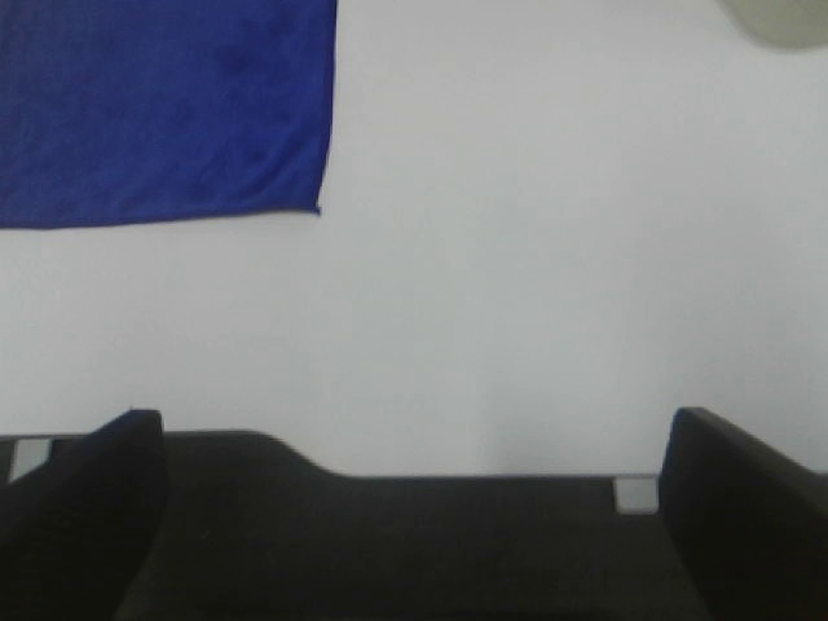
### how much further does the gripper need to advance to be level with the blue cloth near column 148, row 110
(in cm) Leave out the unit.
31.6

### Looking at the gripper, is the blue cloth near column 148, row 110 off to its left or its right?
left

